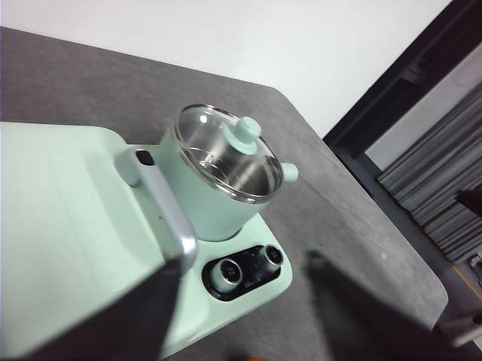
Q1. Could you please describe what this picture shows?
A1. A pale green cooking appliance with a flat surface, a handle, two control knobs and a small lidded pot sits on a dark grey tabletop, with blurry dark shapes in the foreground.

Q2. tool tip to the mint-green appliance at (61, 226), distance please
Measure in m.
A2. 0.23

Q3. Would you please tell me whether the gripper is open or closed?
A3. It looks open.

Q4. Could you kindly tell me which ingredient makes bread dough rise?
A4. Yeast

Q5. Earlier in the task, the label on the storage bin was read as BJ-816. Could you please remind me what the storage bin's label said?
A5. BJ-816

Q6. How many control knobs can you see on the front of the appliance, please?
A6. There are two control knobs.

